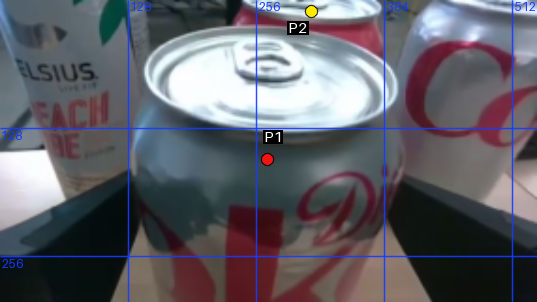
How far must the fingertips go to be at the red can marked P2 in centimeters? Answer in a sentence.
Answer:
Distance from the claw tips to the red can marked P2 is estimated at 6.3 centimetres.
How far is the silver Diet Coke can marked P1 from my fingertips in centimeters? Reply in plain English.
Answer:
Straight-line range from the fingertips to the silver Diet Coke can marked P1: 4.8 centimetres.
